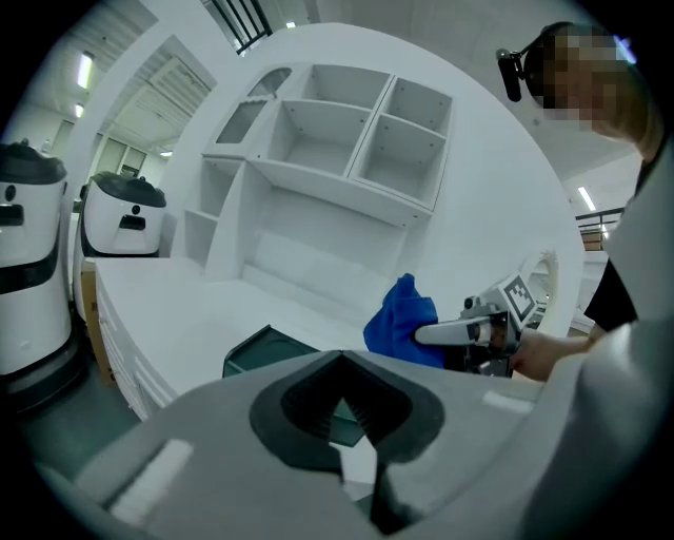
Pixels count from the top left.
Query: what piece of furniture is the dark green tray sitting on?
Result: the dark green tray is sitting on the white desk.
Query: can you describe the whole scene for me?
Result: it's a fisheye view of a bright indoor space with a white desk and empty white shelves above it. a person on the right is working a hand-held gripper that's holding something blue and fabric-like, and there's a dark green tray on the desk. on the left are two white and black machines that look like robots.
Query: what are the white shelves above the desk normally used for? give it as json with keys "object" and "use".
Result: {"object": "shelves", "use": "storing or displaying things like books and small items"}
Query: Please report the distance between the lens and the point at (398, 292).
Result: Depth: 19 centimetres.
